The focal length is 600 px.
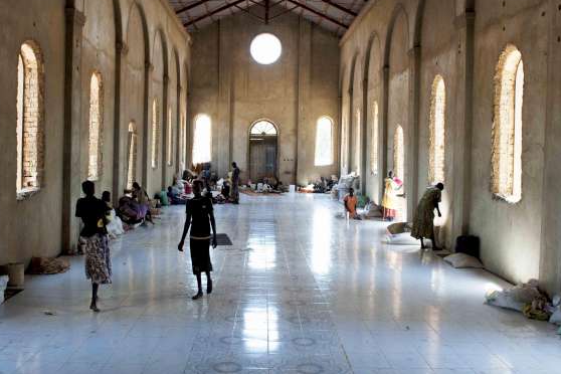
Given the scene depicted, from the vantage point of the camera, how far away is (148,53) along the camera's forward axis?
19.7m

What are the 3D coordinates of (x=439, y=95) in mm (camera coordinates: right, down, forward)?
(3947, -2281, 14931)

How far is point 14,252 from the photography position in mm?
9723

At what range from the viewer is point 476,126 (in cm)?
1199

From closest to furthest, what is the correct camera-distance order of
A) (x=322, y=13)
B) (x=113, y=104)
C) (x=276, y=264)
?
(x=276, y=264) < (x=113, y=104) < (x=322, y=13)

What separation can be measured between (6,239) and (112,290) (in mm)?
1782

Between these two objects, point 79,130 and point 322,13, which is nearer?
point 79,130

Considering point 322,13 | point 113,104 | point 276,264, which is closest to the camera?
point 276,264

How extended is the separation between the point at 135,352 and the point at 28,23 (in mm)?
6195

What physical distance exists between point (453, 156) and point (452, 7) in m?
3.39

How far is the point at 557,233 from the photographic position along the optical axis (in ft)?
27.7

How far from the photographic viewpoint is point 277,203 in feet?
82.3

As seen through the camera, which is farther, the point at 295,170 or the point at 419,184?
the point at 295,170

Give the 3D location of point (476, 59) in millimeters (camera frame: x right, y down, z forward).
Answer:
(3911, -2546, 12047)

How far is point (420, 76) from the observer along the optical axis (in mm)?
16146

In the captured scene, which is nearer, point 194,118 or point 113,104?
point 113,104

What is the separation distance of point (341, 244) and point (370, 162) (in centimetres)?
958

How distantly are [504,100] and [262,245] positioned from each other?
611 centimetres

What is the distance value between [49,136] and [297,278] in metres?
5.29

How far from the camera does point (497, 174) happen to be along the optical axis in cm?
1113

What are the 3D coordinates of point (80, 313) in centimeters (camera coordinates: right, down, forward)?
(-263, 166, 797)

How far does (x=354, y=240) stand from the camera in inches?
589

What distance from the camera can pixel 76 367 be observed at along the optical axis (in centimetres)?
596
